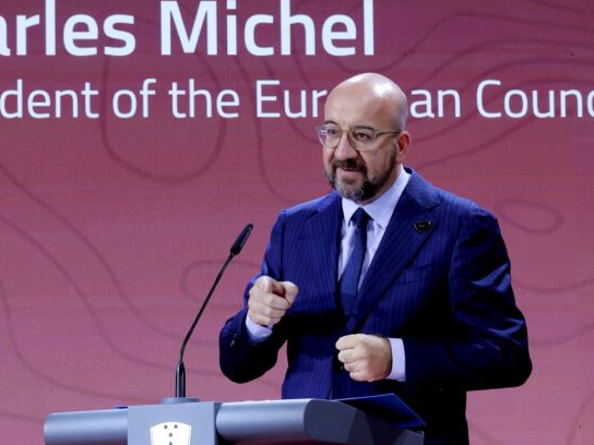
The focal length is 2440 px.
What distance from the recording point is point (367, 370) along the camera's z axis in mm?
4453

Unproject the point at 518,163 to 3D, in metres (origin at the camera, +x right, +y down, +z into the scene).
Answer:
(0.74, -0.20, 8.19)

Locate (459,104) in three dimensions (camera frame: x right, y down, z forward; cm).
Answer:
(55, -40, 827)

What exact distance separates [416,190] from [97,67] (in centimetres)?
309

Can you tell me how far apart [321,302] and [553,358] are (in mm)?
3004

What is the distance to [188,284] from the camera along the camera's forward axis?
8.11m

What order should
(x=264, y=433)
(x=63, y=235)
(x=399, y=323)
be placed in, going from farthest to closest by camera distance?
1. (x=63, y=235)
2. (x=399, y=323)
3. (x=264, y=433)

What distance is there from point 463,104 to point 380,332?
132 inches

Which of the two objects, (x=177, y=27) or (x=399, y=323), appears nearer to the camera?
(x=399, y=323)

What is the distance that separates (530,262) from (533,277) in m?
0.05

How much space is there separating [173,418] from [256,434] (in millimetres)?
188

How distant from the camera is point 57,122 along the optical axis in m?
8.21

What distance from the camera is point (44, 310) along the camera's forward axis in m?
8.07

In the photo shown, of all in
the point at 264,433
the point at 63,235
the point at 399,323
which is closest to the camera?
the point at 264,433

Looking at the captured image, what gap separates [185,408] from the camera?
12.7 ft

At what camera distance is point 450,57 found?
8328 millimetres

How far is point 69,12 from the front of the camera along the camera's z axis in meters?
8.32

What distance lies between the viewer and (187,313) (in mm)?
8074

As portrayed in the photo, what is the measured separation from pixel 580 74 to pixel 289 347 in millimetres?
3260

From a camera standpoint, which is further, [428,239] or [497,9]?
[497,9]

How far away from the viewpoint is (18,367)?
8.03 metres

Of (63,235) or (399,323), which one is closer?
(399,323)

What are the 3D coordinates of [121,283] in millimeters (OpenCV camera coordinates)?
(-583, 202, 8102)
